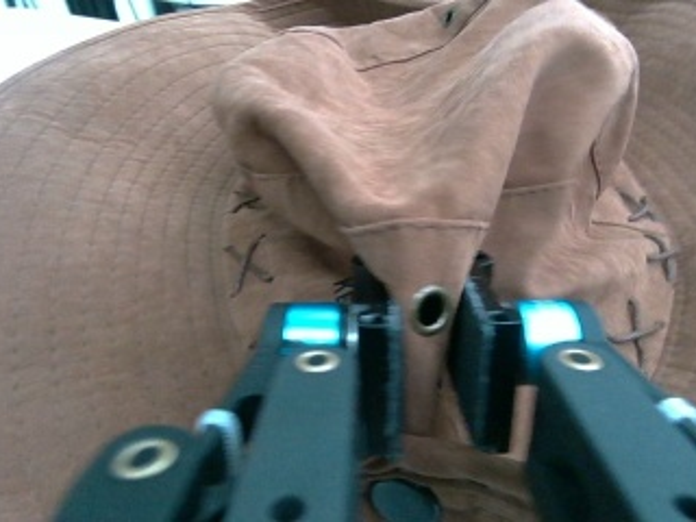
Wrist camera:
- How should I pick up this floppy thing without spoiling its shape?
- Pinch a fold of the soft material gently and lift it slowly, without pulling on the stitching.
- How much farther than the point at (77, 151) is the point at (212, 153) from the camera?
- The front-to-back separation from the point at (77, 151) back to the point at (212, 153) is 26 millimetres.
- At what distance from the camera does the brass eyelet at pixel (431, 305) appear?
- The camera sees the brass eyelet at pixel (431, 305) at a depth of 91 millimetres.
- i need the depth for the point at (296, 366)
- From the viewpoint of this photo, the point at (296, 366) is 69 millimetres away.
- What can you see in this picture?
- I can see a brown, suede-like hat with dark cross stitching and metal eyelets, and the two dark jaws of a gripper.
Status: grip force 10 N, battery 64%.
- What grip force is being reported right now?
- The reported grip force is 10 N.
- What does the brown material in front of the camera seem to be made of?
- Suede or soft leather
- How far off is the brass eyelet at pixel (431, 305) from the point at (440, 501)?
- Measured in 3D, the distance from the point at (440, 501) to the brass eyelet at pixel (431, 305) is 42 millimetres.
